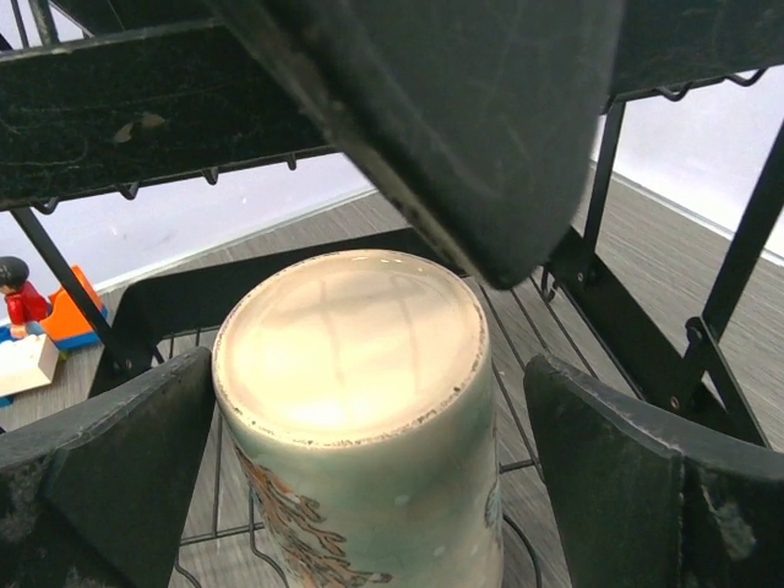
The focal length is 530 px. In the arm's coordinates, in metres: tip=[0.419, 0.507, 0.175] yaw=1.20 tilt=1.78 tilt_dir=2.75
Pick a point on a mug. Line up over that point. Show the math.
Mug: pixel (357, 385)
Spot straight below the gripper: (367, 364)
Offset right in the picture ≈ -0.001 m
Offset up in the picture ≈ -0.020 m
Picture right, in the arm's axes = (cos(yaw), sin(yaw)) = (cos(1.20), sin(1.20)) = (0.362, 0.932)
Picture up, in the arm's axes = (-sin(yaw), cos(yaw)) = (-0.932, 0.362)
Move = offset right · picture right + offset up · picture up = -0.001 · (0.362, 0.932) + (-0.020) · (-0.932, 0.362) = (0.018, -0.008) m
Goal = tip + move = (0.419, 0.507) + (0.018, -0.008) = (0.437, 0.499) m
Length of the move = √(0.018² + (-0.008)²) = 0.01970 m
Lined up already (within 0.02 m)? 0.01970 < 0.02, so yes
